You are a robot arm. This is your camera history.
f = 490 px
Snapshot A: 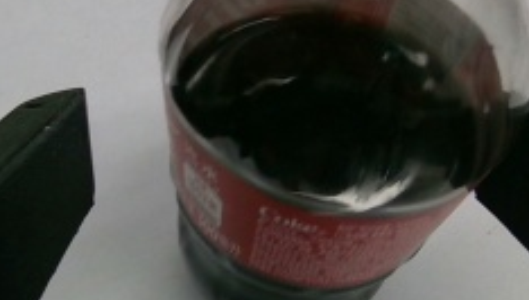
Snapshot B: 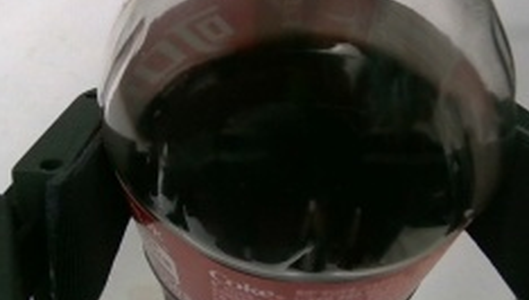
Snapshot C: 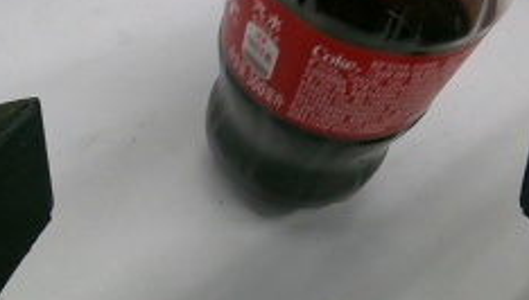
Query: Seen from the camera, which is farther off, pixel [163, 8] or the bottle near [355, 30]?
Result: Pixel [163, 8].
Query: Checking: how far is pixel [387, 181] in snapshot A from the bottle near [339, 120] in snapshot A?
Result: Approx. 21 millimetres.
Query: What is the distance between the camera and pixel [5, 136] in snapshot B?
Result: Approx. 240 millimetres.
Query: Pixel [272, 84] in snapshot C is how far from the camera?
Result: Approx. 133 millimetres.
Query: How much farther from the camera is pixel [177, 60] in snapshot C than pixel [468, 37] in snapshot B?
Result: 139 millimetres.
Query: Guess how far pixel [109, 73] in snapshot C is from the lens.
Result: Approx. 200 millimetres.
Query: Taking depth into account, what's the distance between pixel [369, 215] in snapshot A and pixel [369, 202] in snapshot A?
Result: Approx. 3 millimetres.
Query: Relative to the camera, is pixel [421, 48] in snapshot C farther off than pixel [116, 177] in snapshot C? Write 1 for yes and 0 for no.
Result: 0
